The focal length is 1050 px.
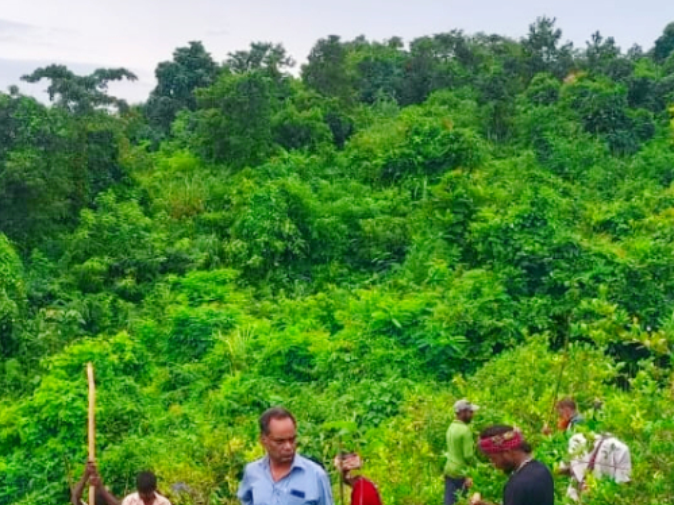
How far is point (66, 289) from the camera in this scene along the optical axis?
858 inches

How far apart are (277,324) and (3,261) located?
6467mm

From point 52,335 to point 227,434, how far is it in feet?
28.9

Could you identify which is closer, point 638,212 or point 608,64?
point 638,212

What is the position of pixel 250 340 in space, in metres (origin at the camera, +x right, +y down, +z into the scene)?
(-1.42, 1.44, 17.24)

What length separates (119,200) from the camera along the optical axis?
2548 centimetres

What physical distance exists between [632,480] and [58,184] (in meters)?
20.2

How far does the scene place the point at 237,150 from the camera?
29.5 metres

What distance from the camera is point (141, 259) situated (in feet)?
74.3

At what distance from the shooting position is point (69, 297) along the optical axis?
21366mm

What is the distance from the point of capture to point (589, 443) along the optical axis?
6.14 m

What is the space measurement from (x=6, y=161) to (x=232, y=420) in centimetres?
1214

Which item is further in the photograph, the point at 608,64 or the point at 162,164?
the point at 608,64

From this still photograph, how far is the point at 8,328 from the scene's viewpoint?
2010 centimetres

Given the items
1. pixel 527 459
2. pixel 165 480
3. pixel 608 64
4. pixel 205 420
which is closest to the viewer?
pixel 527 459

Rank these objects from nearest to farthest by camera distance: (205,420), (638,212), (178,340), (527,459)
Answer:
1. (527,459)
2. (205,420)
3. (178,340)
4. (638,212)

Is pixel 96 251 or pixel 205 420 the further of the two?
pixel 96 251

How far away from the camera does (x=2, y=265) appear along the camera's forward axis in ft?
68.6

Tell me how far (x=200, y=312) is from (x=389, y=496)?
10080 mm

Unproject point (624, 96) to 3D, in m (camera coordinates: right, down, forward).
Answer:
(8.29, -4.46, 33.61)

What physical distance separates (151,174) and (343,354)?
1364 cm

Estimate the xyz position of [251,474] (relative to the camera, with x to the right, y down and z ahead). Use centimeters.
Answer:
(-39, 103, 482)

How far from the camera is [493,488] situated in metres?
8.05
